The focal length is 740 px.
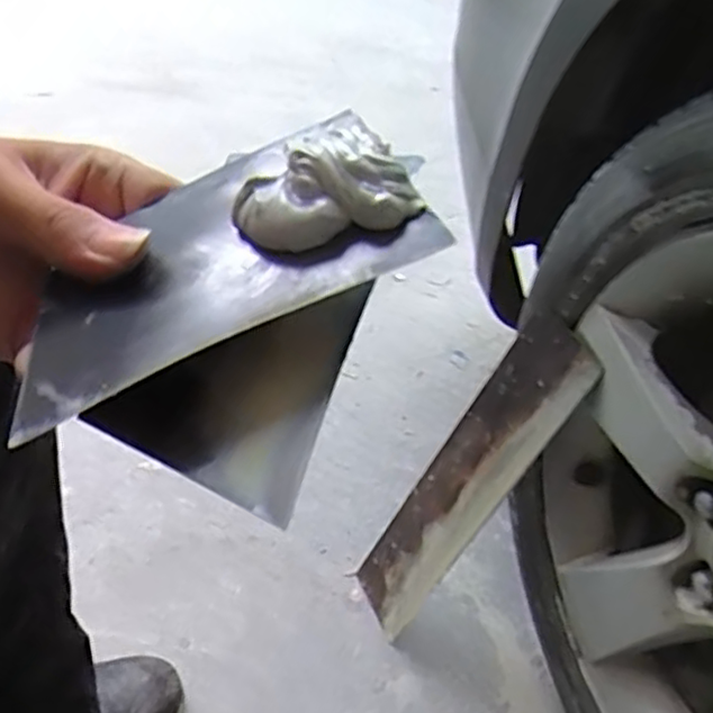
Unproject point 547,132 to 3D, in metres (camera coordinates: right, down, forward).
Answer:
(0.215, -0.253, 0.832)

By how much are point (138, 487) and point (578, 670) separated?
51.5 cm

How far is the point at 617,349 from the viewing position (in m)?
0.545

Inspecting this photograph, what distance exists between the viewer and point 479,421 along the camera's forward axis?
0.666 metres

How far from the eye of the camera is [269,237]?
0.682 feet

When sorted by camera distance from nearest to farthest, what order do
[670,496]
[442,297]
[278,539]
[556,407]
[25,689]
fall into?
1. [25,689]
2. [670,496]
3. [556,407]
4. [278,539]
5. [442,297]

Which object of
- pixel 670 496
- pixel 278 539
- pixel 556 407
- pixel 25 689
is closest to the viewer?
pixel 25 689

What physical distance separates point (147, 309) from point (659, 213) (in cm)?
39.3

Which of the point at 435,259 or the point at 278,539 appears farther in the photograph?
the point at 435,259

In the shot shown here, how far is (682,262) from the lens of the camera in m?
0.496

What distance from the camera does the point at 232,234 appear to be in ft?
0.727

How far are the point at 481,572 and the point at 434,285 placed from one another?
22.02 inches

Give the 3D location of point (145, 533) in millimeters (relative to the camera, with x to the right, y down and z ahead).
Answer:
(-233, 196, 814)

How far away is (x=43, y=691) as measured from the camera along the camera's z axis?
0.488 meters

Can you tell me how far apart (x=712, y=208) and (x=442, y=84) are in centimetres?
148.3

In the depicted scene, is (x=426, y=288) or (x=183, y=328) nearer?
(x=183, y=328)

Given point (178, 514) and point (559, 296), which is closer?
point (559, 296)

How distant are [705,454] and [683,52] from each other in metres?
0.283

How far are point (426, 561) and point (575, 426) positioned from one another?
0.197 meters

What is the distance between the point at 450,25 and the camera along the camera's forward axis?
180.9 centimetres

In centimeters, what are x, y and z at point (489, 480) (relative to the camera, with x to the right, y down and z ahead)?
(11.7, 10.9, 64.7)

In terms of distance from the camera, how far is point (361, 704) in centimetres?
68.5

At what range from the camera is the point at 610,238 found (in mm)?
549
